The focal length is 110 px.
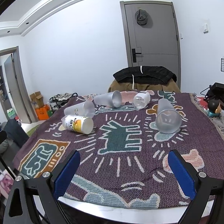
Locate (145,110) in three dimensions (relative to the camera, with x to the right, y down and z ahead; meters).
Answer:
(0.152, -0.006, 0.495)

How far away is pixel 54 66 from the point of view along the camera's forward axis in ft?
6.494

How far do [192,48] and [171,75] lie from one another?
0.879 m

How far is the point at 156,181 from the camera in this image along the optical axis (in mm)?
199

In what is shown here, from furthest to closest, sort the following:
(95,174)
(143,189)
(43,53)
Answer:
(43,53), (95,174), (143,189)

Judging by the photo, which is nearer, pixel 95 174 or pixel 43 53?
pixel 95 174

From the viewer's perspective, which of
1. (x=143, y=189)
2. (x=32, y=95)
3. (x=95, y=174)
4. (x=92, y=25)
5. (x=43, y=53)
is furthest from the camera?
(x=32, y=95)

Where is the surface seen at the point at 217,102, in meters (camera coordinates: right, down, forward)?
(0.423, -0.050, 0.307)

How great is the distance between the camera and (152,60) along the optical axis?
1.608 m

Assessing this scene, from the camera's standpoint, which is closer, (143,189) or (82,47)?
(143,189)

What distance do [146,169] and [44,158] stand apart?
0.332 meters

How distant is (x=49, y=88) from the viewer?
7.341ft

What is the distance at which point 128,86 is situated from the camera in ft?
2.833

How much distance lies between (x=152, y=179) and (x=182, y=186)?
0.566 feet

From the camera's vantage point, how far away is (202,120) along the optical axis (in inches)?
13.28

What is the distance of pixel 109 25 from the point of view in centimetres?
146.3

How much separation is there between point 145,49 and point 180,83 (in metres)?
0.831

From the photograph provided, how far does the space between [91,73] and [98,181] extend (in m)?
1.933

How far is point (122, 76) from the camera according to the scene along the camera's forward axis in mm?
862

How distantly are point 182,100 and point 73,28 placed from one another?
2.120 m

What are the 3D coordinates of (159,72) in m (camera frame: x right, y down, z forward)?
(0.336, -0.291, 0.735)

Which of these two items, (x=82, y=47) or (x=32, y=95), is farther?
(x=32, y=95)

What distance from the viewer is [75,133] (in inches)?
16.76
